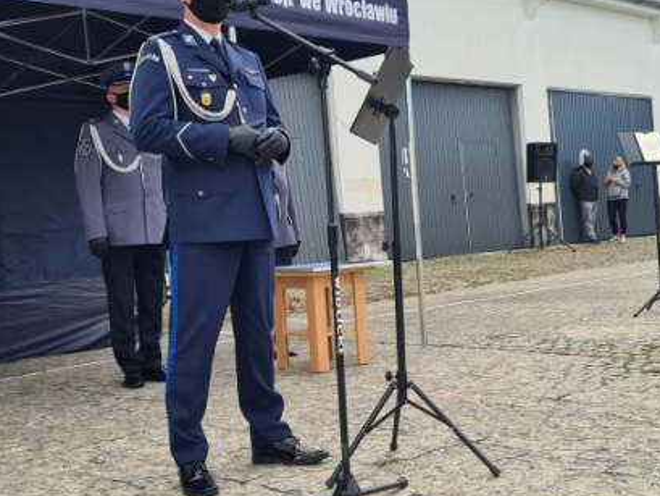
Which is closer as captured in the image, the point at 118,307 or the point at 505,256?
the point at 118,307

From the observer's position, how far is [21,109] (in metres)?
7.15

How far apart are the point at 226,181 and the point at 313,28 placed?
8.28 feet

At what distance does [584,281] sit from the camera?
11.1 metres

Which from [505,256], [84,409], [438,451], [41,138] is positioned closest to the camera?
[438,451]

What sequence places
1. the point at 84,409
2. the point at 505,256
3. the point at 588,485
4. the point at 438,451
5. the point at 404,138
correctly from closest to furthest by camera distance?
the point at 588,485 → the point at 438,451 → the point at 84,409 → the point at 404,138 → the point at 505,256

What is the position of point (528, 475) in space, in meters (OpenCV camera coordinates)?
(0.73, 0.83, 3.22)

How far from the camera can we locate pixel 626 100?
21711 millimetres

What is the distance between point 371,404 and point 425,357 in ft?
4.85

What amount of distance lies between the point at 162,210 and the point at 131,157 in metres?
0.41

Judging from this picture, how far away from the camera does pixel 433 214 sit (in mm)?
16883

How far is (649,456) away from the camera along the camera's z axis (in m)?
3.35

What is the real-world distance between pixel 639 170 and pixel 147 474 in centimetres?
2030

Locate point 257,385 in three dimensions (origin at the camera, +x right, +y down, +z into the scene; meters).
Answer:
(-0.29, 0.56, 3.56)

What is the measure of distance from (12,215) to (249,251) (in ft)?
13.9

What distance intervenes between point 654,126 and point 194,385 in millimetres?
21359

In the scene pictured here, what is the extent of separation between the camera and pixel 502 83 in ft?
60.1

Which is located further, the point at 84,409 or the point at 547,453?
the point at 84,409

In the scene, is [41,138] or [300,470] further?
[41,138]

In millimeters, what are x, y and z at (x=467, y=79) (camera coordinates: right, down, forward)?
(2781, -3403, 17533)

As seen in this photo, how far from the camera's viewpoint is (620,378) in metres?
4.86

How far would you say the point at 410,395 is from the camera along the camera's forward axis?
16.1ft

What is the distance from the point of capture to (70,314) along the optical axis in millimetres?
7346
